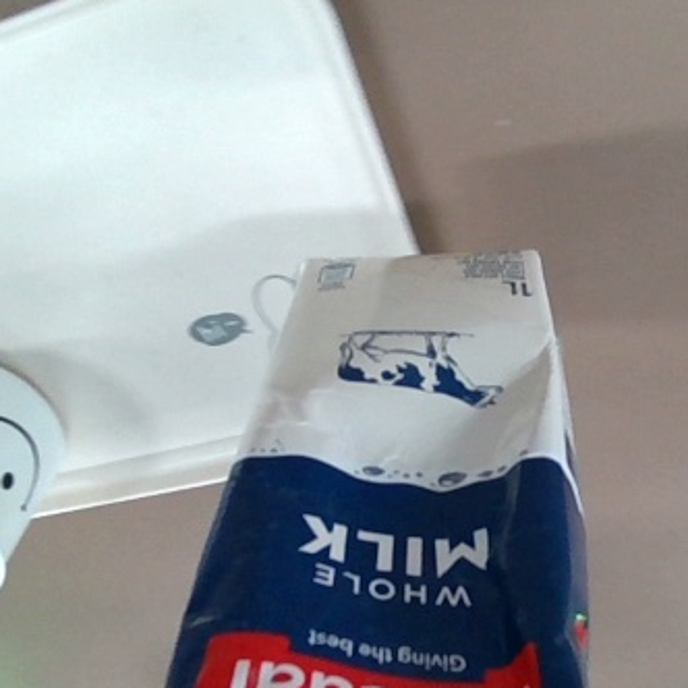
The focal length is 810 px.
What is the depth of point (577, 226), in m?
0.329
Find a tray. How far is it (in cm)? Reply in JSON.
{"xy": [83, 193], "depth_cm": 32.6}
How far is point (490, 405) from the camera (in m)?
0.185
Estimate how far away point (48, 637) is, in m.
0.546
